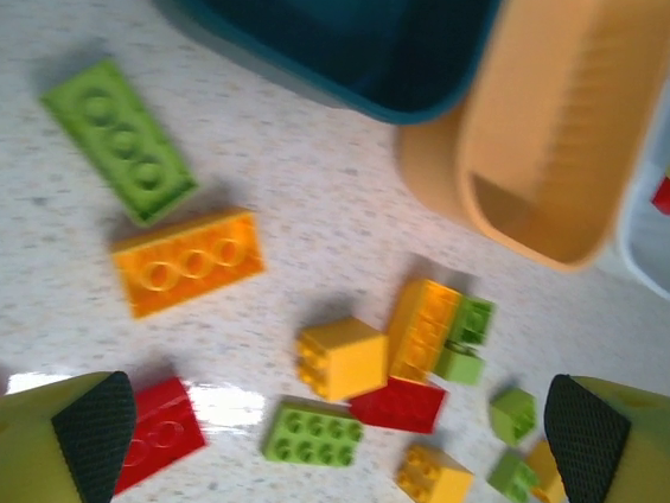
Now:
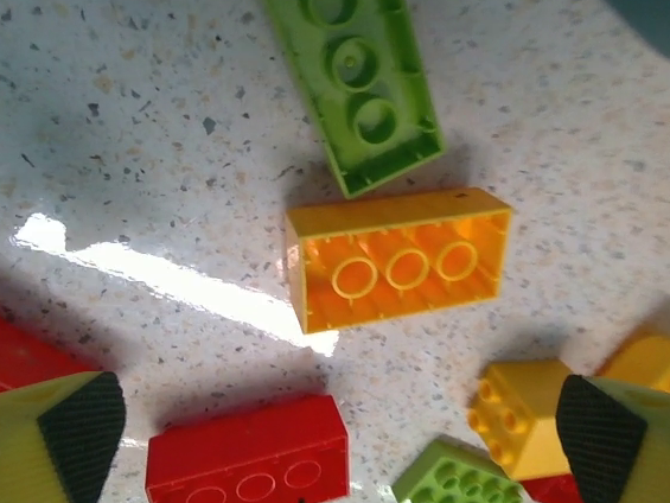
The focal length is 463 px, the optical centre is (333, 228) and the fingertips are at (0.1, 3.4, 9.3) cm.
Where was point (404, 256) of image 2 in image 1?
[191, 255]
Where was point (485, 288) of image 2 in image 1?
[256, 267]
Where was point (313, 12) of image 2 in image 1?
[91, 120]
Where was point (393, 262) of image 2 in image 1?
[184, 261]
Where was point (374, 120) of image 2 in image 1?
[150, 176]
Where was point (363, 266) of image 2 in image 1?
[164, 267]
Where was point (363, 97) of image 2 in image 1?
[138, 164]
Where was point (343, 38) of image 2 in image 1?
[114, 131]
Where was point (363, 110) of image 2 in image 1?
[141, 172]
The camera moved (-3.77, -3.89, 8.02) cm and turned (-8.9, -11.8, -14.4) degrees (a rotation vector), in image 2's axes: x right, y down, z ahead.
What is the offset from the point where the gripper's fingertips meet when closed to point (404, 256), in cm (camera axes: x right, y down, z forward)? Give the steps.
In image 1: (191, 255)
Lens distortion: small
Corrected for the turn = (191, 255) rotated by (8.9, 11.8, 14.4) degrees = (296, 160)
Shift in x = 296 − 404 = -108 px
Pixels from centre = 296 − 333 = -37 px
Depth = (focal length × move right − pixels from centre × move ahead) ÷ shift = (463 × (-3.77) − (-37) × 8.02) ÷ (-108) = (-1745.51 − (-296.74)) ÷ (-108) = -1448.77 ÷ (-108) = 13.4 cm
Right of the camera = (x − centre x) × depth ÷ focal length = (404 − 333) × 13.4 ÷ 463 = 2.1 cm
Down from the camera = (y − centre y) × depth ÷ focal length = (256 − 228) × 13.4 ÷ 463 = 0.8 cm
Offset = (right, down, depth) − fingertips = (2.1, 0.8, 13.4) − (0.1, 3.4, 9.3) = (2.0, -2.6, 4.1) cm
Would the fingertips close on that exact spot? no
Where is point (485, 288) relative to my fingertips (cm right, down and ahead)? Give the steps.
In image 1: (256, 267)
Lens distortion: small
Corrected for the turn = (256, 267) rotated by (8.9, 11.8, 14.4) degrees = (353, 187)
Shift in x = 353 − 485 = -132 px
Pixels from centre = 353 − 333 = 20 px
Depth = (focal length × move right − pixels from centre × move ahead) ÷ shift = (463 × (-3.77) − 20 × 8.02) ÷ (-132) = (-1745.51 − 160.4) ÷ (-132) = -1905.91 ÷ (-132) = 14.4 cm
Right of the camera = (x − centre x) × depth ÷ focal length = (485 − 333) × 14.4 ÷ 463 = 4.7 cm
Down from the camera = (y − centre y) × depth ÷ focal length = (288 − 228) × 14.4 ÷ 463 = 1.9 cm
Offset = (right, down, depth) − fingertips = (4.7, 1.9, 14.4) − (0.1, 3.4, 9.3) = (4.6, -1.5, 5.1) cm
Would the fingertips close on that exact spot? no
